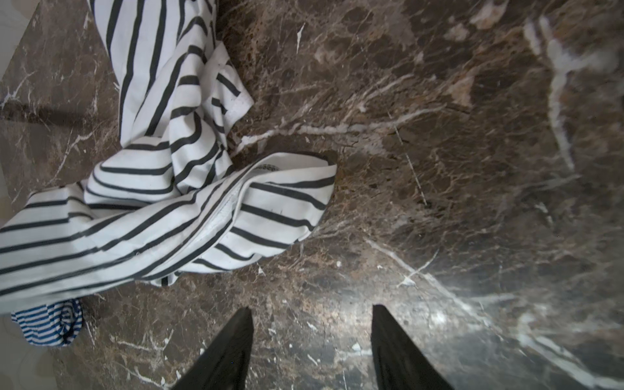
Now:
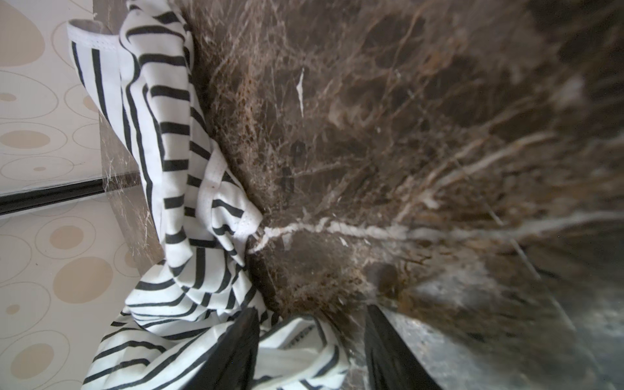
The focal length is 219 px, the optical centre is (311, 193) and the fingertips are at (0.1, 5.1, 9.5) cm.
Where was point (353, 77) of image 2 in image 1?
[334, 34]
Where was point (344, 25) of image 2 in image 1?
[334, 5]
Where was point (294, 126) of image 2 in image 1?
[289, 58]
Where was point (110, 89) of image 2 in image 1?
out of view
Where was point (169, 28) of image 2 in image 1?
out of view
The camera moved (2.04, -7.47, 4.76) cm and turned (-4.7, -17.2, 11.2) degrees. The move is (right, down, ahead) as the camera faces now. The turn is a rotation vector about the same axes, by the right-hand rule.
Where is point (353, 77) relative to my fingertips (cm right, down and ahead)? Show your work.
Match in image 1: (334, 34)
Lens distortion: small, but non-square pixels can throw off triangulation
Estimated depth: about 8.1 cm
Right of the camera: about 1.6 cm
Down from the camera: about -4.0 cm
From the fingertips = (right, down, depth) - fingertips = (1.6, -4.0, 8.1) - (0.1, 5.1, 9.5) = (1.5, -9.1, -1.4) cm
If I closed now, would that point be between the fingertips? no
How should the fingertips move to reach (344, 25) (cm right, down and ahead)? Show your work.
Match in image 1: (334, 5)
Lens distortion: small, but non-square pixels can throw off triangulation
Estimated depth: about 7.8 cm
Right of the camera: about 1.2 cm
Down from the camera: about -5.6 cm
From the fingertips = (right, down, depth) - fingertips = (1.2, -5.6, 7.8) - (0.1, 5.1, 9.5) = (1.1, -10.7, -1.7) cm
If I closed now, would that point be between the fingertips? no
